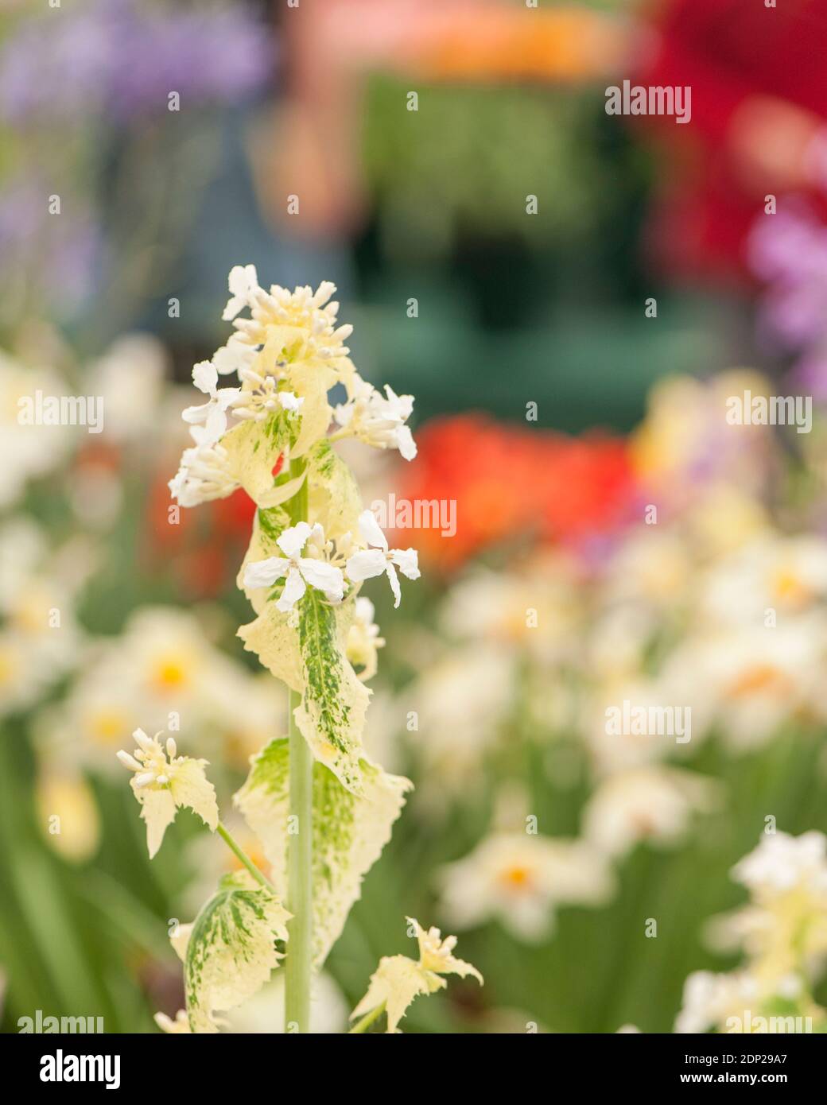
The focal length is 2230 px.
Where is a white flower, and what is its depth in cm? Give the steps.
Position in the image: (523, 883)
Endpoints: (444, 894), (607, 870)
Span in the image = √((607 − 444)² + (894 − 870)²) = 165 px
Real span ≈ 7.9 cm
Distance = focal length × real span / span in the image = 2230 × 7.9 / 165 = 106.8 cm
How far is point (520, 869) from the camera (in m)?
1.052
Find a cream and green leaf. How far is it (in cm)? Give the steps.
Position in the image: (331, 831)
Endpoints: (285, 738), (343, 926)
Span in the image = √((343 − 285)² + (926 − 738)²) = 197 px
Real span ≈ 4.6 cm
Distance = focal length × real span / span in the image = 2230 × 4.6 / 197 = 52.1 cm
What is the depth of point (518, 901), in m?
1.056
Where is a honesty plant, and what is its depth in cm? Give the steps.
Position in the image: (300, 652)
Endpoints: (295, 293), (295, 1028)
Span in the image = 1028 − 293 = 735 px
Real span ≈ 16.2 cm
Distance = focal length × real span / span in the image = 2230 × 16.2 / 735 = 49.2 cm
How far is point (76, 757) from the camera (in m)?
1.300
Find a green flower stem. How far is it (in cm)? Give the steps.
Position in the image: (297, 844)
Endpoints: (297, 1030), (302, 459)
Span in the image = √((302 − 297)² + (1030 − 459)²) = 571 px
Real span ≈ 12.5 cm
Distance = focal length × real span / span in the image = 2230 × 12.5 / 571 = 48.8 cm
